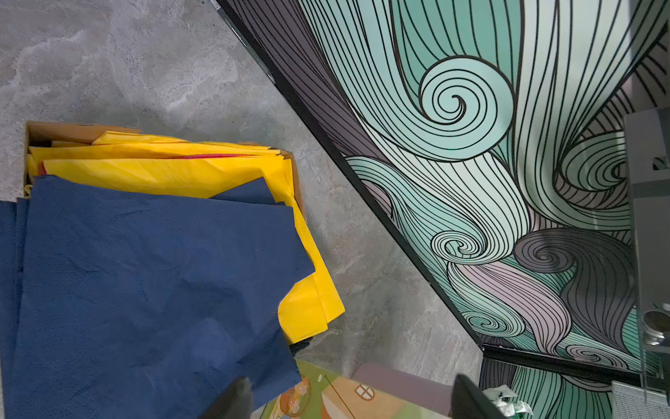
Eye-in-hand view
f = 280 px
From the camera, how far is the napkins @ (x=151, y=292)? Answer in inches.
Maybe 8.8 in.
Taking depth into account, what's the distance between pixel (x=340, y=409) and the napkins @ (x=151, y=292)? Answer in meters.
0.199 m or so.
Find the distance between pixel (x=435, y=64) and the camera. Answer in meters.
Approximately 0.337 m.
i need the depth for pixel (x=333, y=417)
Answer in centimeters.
Around 27.1 cm.
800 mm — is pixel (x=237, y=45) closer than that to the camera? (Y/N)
Y.
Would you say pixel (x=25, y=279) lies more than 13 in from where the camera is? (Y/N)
N.
